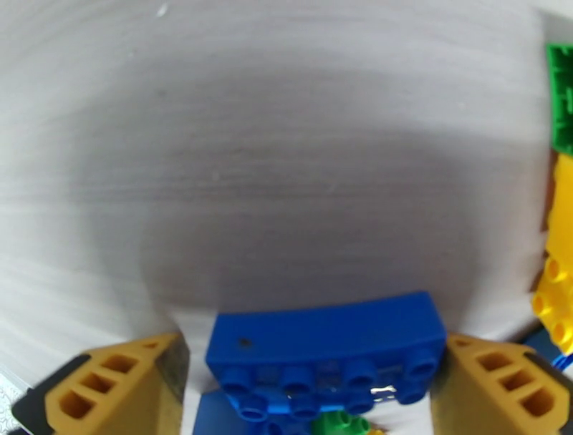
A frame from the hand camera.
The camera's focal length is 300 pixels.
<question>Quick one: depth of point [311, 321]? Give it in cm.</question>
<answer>approx. 7.6 centimeters</answer>
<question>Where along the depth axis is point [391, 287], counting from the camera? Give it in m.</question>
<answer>approx. 0.080 meters</answer>
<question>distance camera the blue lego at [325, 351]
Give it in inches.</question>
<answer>approx. 2.6 inches</answer>
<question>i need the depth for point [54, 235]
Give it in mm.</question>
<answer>approx. 75 millimeters</answer>
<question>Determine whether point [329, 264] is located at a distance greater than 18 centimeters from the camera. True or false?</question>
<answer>false</answer>
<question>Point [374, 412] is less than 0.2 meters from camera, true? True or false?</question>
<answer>true</answer>
